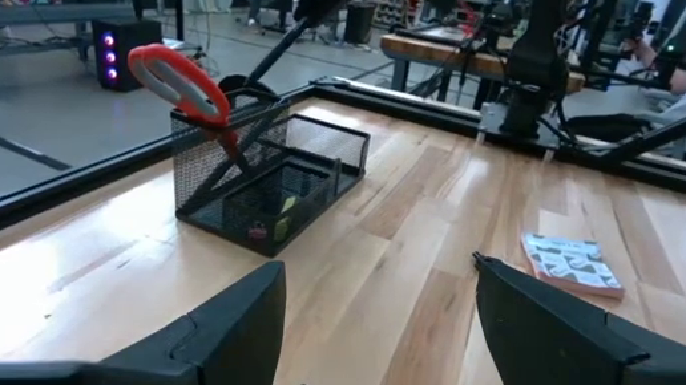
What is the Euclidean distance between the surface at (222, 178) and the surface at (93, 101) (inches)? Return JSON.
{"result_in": 112.9}
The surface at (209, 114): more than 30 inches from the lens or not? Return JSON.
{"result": false}
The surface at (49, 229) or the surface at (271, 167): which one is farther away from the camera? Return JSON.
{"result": "surface at (271, 167)"}
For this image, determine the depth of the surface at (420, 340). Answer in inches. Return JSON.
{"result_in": 11.1}
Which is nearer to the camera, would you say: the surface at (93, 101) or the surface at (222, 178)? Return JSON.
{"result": "surface at (222, 178)"}
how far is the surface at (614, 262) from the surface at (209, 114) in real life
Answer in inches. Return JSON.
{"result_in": 15.0}
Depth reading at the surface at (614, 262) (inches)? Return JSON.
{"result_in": 15.6}
